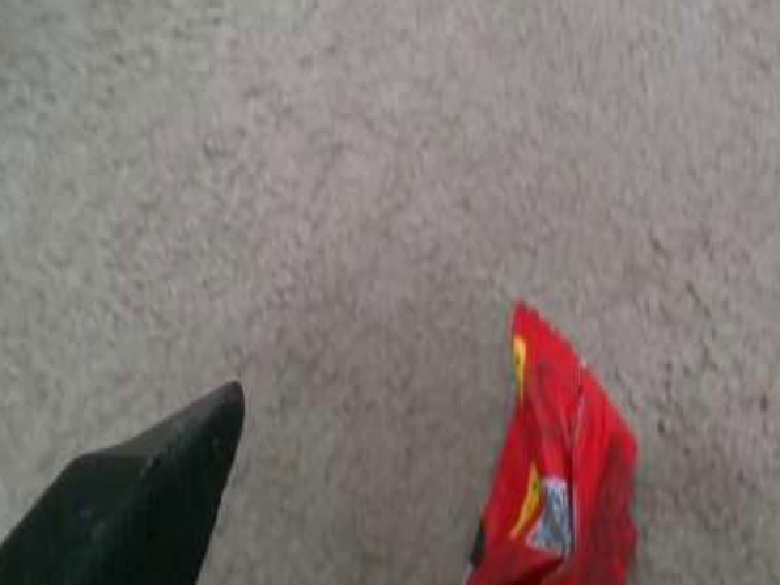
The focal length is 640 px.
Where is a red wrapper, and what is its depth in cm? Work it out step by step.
Position in the image: (554, 549)
Endpoints: (478, 539), (627, 566)
Size in the image = √((627 − 478)² + (566 − 539)²) = 151 px
Actual size ≈ 3.9 cm
Distance from the camera = focal length × actual size / size in the image = 640 × 3.9 / 151 = 16.5 cm
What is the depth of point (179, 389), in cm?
18.1
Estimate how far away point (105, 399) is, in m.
0.178
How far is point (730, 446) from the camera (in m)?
0.182
